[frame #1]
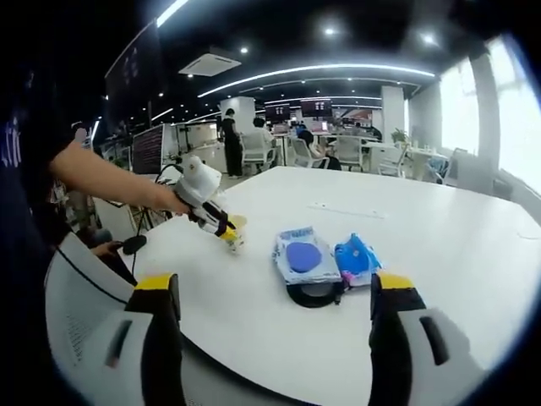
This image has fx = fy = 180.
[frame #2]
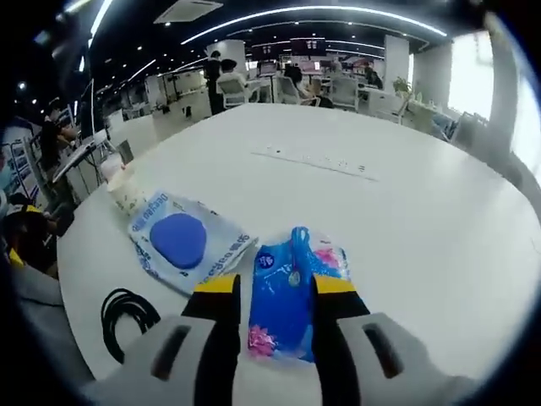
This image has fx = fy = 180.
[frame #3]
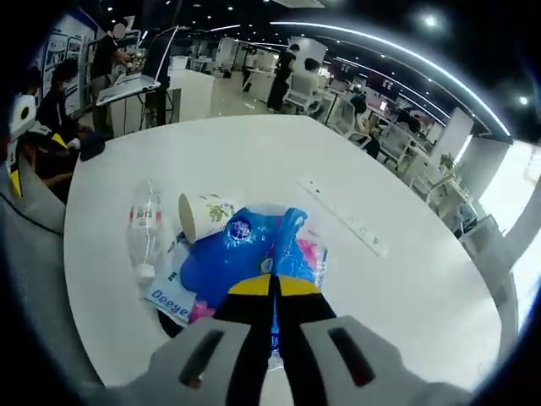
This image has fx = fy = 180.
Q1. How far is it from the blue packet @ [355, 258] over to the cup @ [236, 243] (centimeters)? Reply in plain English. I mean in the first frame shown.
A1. Straight line: 27.7 cm.

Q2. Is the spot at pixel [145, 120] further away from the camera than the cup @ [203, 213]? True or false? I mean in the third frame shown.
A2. True

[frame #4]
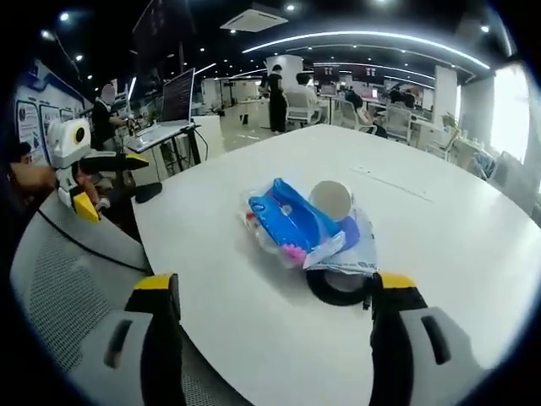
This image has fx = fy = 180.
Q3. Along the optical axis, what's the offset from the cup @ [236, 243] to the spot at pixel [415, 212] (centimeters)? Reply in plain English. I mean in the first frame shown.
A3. Something like 11.9 cm.

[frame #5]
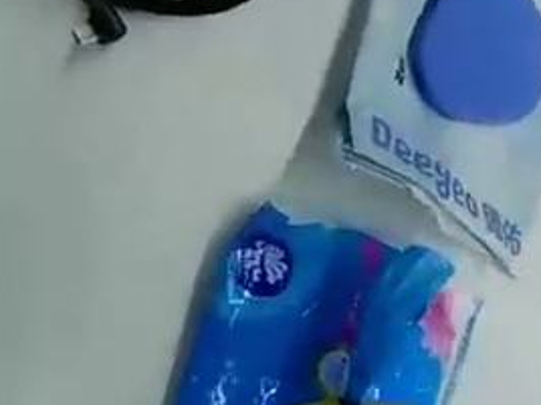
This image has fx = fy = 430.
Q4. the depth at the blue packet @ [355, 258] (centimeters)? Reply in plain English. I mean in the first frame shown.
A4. Its depth is about 34.6 cm.

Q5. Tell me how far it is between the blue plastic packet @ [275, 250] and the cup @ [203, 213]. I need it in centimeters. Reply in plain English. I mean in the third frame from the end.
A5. They're about 13.4 cm apart.

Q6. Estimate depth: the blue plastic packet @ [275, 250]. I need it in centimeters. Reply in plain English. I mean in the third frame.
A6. I'd say 12.1 cm.

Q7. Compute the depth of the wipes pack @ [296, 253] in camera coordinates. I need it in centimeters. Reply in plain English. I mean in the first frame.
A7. Maybe 39.1 cm.

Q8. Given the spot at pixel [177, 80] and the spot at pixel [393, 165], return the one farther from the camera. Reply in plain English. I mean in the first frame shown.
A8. It's the spot at pixel [177, 80].

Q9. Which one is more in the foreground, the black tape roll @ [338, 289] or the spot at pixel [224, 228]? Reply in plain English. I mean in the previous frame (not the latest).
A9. The black tape roll @ [338, 289] is nearer the lens.

